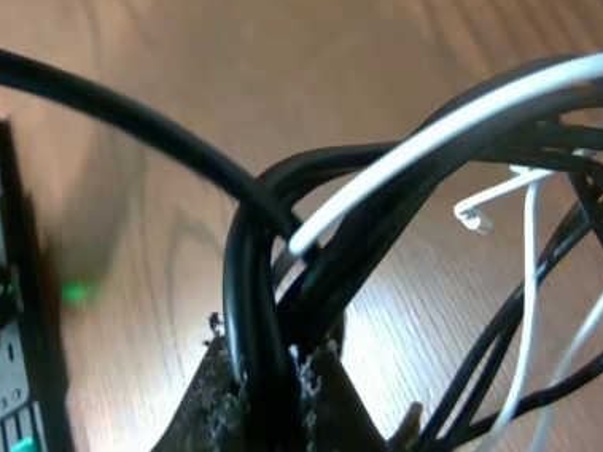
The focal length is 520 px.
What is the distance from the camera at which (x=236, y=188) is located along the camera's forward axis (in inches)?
3.73

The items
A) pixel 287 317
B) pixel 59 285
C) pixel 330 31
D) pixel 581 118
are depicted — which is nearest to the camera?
pixel 287 317

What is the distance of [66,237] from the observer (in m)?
0.451

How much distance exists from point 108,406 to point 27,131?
0.979ft

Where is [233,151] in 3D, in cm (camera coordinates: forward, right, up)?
(37.2, -5.0, 5.4)

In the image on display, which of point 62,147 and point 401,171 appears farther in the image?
point 62,147

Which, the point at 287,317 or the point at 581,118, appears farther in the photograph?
the point at 581,118

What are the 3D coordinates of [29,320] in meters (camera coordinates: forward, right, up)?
(0.431, -0.235, -0.082)

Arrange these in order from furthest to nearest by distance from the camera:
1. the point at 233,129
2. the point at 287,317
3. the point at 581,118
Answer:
the point at 233,129
the point at 581,118
the point at 287,317

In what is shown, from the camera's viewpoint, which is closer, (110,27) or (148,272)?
(148,272)

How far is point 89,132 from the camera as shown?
1.507 ft

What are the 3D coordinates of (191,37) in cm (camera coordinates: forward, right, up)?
(41.4, -9.1, 15.6)

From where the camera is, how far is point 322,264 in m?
0.098

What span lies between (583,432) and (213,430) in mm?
237

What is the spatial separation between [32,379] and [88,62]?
29.2 centimetres

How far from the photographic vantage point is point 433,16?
315mm

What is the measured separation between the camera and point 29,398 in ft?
1.317

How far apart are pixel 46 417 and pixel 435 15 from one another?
16.15 inches

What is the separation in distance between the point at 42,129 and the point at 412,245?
15.58 inches

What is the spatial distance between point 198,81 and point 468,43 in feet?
0.672

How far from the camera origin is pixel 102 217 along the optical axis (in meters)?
0.431

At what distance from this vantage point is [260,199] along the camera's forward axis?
0.095 m

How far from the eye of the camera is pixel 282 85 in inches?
14.21
